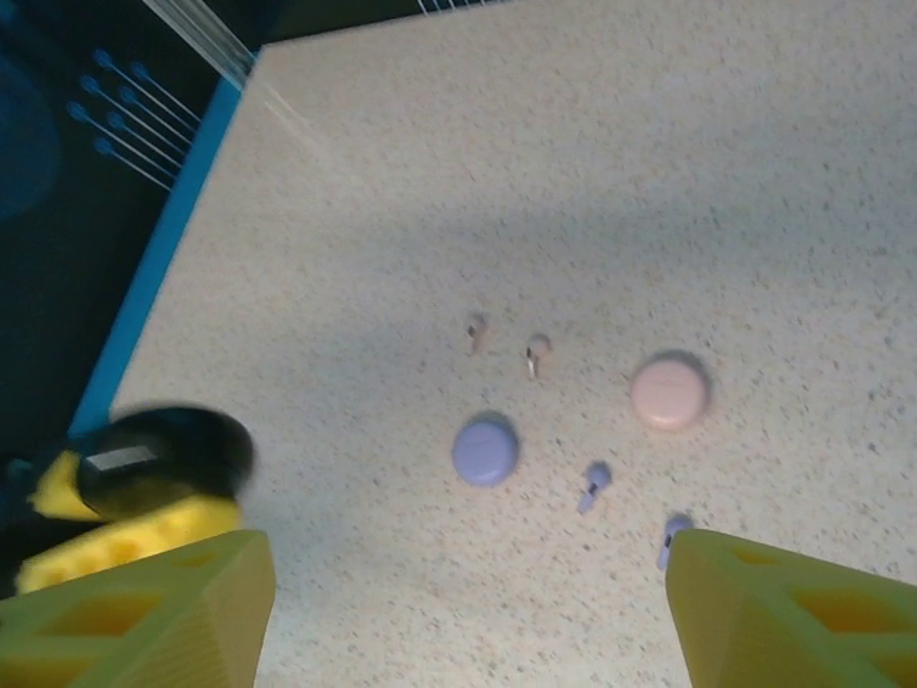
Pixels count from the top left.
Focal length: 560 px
1. If this photo were printed across a two-page spread, which page would the pink case at pixel (669, 390) be on, left or right?
right
2. Which way, right or left, is the correct direction to pan the camera to centre the pink case at pixel (669, 390)?
right
